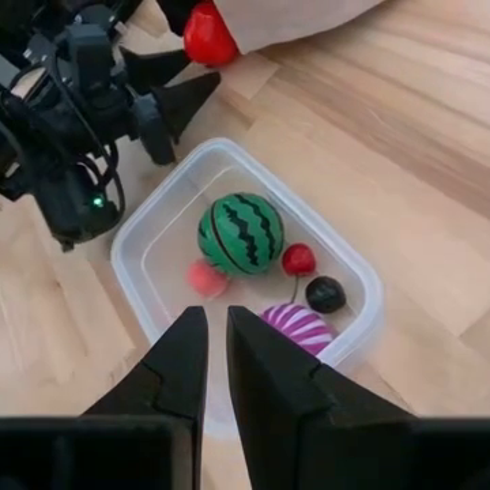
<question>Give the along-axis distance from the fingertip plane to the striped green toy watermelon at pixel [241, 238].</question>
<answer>18.2 cm</answer>
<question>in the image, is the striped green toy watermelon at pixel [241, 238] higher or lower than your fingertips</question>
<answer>higher</answer>
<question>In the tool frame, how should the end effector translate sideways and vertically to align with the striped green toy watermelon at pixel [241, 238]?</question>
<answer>2.9 cm to the right / 4.1 cm down</answer>
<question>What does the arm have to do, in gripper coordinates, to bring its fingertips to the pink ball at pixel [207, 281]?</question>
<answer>0.9 cm to the right / 8.8 cm down / 21.6 cm forward</answer>
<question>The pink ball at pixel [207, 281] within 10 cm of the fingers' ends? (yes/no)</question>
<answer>no</answer>
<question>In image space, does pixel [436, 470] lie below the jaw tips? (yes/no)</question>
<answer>yes</answer>
